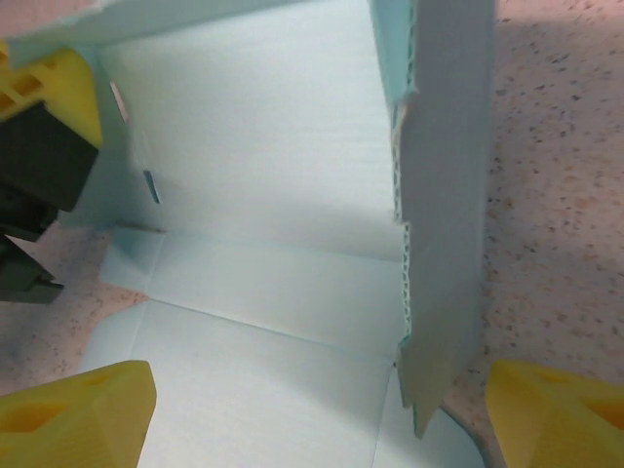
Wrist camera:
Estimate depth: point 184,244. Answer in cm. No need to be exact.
about 21 cm
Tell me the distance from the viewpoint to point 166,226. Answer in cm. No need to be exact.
about 22 cm
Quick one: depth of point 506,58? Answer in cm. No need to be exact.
about 17 cm
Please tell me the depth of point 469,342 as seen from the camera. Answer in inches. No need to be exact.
about 5 in
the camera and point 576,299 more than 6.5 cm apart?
yep
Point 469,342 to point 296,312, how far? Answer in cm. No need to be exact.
about 7 cm
